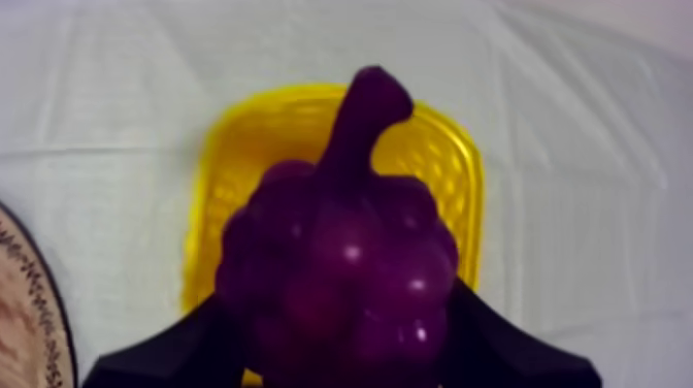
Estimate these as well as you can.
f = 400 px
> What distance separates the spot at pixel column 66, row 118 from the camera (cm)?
29.6
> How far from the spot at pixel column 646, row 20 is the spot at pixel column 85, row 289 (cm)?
69.8
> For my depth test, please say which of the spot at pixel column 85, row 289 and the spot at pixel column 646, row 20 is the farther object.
spot at pixel column 646, row 20
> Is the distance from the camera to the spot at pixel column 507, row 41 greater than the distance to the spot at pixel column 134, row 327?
Yes
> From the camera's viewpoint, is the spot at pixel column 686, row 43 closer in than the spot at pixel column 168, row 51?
No
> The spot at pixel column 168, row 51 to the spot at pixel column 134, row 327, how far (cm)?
24.7
